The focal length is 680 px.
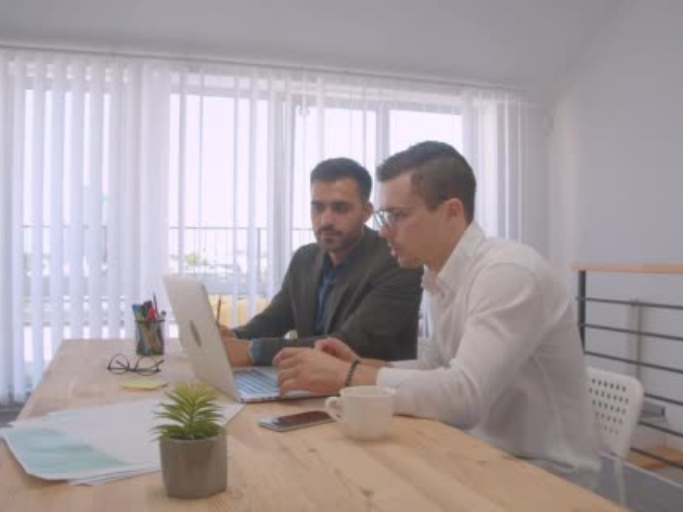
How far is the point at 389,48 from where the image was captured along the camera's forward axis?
3.95 metres

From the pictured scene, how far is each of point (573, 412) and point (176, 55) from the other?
313cm

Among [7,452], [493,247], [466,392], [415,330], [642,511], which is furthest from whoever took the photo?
[642,511]

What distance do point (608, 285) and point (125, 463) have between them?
363 centimetres

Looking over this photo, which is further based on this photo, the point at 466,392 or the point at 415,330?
the point at 415,330

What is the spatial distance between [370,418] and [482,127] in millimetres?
3561

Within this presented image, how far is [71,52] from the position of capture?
3.62 meters

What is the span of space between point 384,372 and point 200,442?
1.66 ft

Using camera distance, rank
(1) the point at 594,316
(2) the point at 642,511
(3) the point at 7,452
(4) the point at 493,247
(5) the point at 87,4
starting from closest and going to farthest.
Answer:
(3) the point at 7,452 → (4) the point at 493,247 → (2) the point at 642,511 → (5) the point at 87,4 → (1) the point at 594,316

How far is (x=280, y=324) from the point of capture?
228 centimetres

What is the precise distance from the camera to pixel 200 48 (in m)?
3.79

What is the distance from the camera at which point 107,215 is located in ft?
12.1

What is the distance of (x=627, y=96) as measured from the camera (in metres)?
3.91

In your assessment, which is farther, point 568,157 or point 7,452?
point 568,157

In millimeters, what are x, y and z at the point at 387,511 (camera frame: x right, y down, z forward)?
(54, 293, 774)

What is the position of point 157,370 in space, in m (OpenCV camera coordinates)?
(-0.45, 0.28, 1.65)

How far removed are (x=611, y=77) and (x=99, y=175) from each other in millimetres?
3009

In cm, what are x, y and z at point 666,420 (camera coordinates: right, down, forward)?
(178, 90, 365)

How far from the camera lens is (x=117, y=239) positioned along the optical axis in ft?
12.2

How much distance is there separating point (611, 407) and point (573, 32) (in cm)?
325

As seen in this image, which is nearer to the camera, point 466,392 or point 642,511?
point 466,392

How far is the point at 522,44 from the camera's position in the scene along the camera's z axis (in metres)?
4.07

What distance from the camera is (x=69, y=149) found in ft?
12.0
